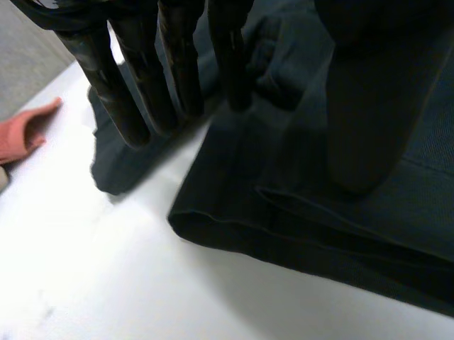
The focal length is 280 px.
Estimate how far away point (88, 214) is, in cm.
23.7
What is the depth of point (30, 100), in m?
0.629
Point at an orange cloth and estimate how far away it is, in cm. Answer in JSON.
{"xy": [25, 131], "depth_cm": 38.6}
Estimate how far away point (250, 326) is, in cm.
13.6
